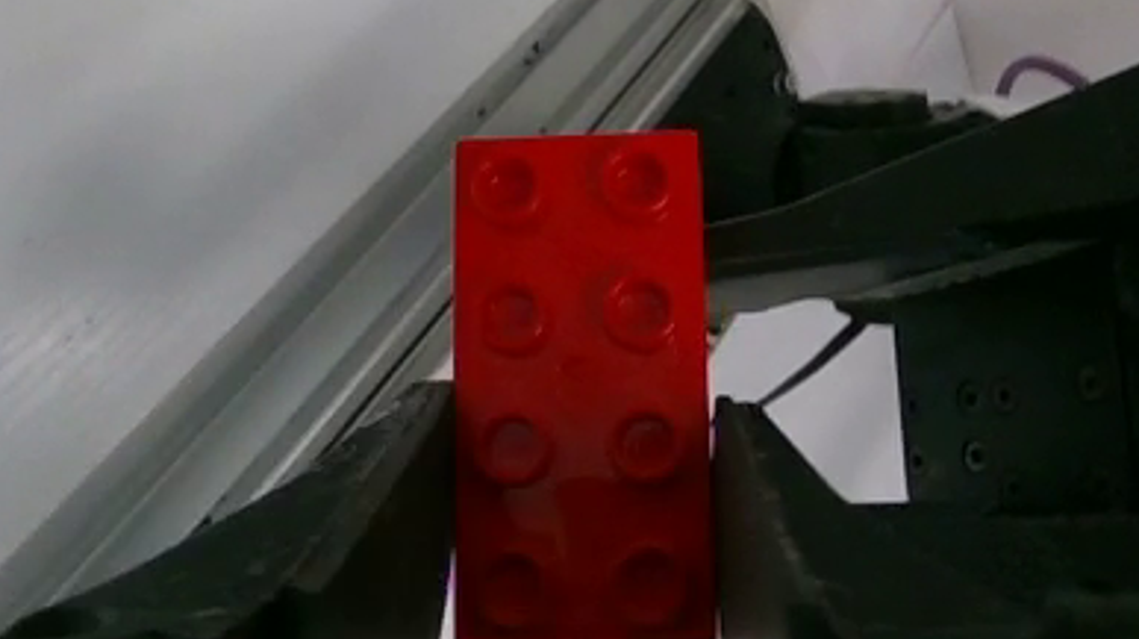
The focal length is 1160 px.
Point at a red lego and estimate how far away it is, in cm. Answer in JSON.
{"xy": [584, 425], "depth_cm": 14.2}
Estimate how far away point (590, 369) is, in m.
0.14
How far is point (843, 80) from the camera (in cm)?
63.7
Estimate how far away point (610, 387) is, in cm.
14.3
